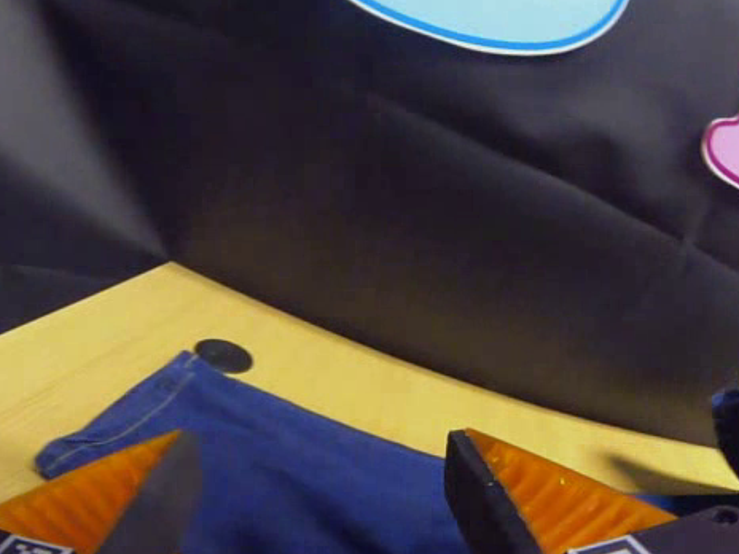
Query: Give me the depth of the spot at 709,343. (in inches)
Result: Estimated at 17.5 inches.
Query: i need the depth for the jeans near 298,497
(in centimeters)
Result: Its depth is about 29.6 centimeters.
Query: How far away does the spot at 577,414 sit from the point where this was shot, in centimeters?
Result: It's roughly 50.7 centimeters from the lens.
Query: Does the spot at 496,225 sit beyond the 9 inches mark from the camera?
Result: Yes
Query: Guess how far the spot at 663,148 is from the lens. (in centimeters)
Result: 37.1 centimeters or so.
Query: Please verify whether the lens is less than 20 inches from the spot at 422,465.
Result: Yes
